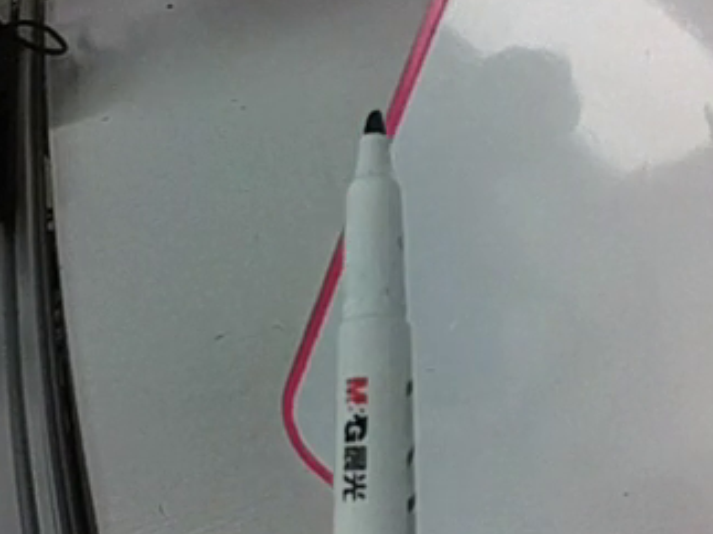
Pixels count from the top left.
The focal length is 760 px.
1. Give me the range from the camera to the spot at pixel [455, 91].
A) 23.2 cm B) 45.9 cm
A
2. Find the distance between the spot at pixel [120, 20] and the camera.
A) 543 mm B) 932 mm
A
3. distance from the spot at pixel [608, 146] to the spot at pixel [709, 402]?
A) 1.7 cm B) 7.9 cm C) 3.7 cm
B
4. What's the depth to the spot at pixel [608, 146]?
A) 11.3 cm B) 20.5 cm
B
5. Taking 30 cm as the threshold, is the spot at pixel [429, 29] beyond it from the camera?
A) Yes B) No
B
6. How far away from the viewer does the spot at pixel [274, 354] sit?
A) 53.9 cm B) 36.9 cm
B
